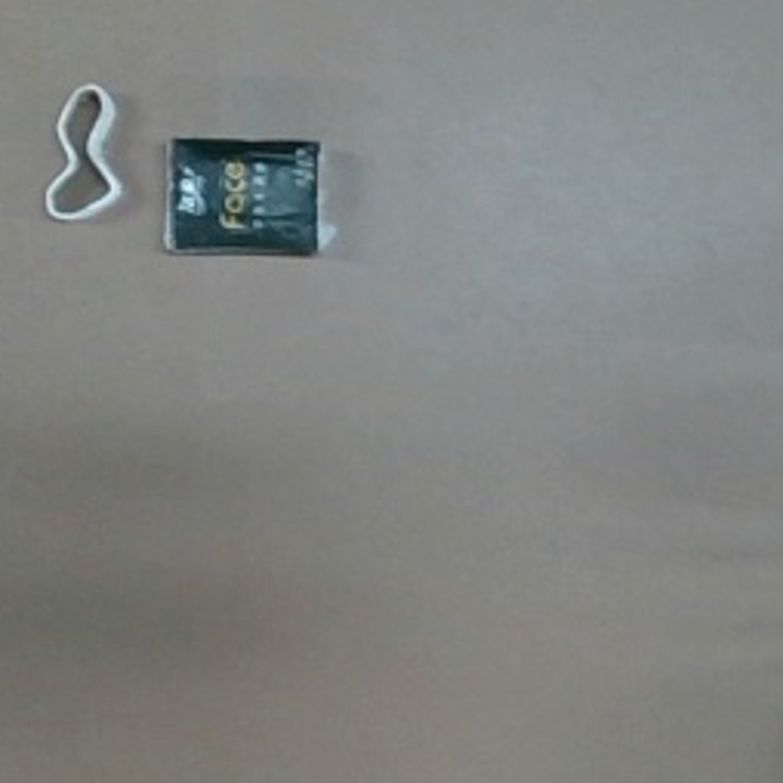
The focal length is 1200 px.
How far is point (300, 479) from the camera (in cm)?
62.1
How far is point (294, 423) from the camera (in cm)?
61.7
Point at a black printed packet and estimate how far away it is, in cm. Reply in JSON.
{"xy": [238, 195], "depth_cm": 57.5}
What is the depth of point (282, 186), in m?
0.574
